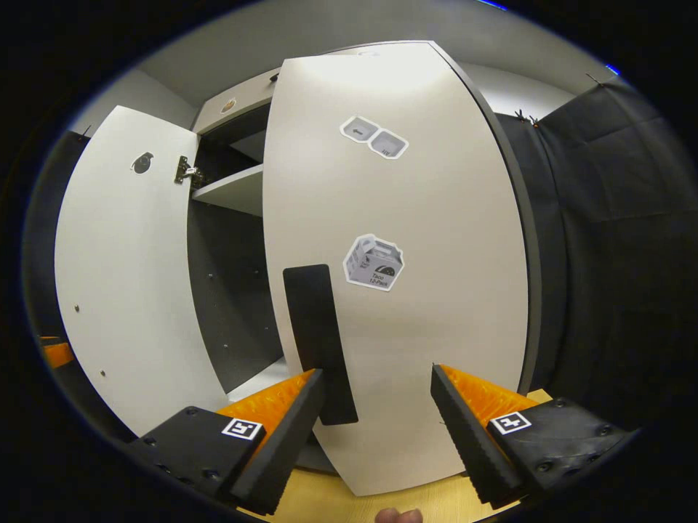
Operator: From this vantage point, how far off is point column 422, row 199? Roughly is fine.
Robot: about 21 cm
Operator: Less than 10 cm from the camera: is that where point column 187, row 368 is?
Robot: no
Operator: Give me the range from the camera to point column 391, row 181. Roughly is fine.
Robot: about 21 cm
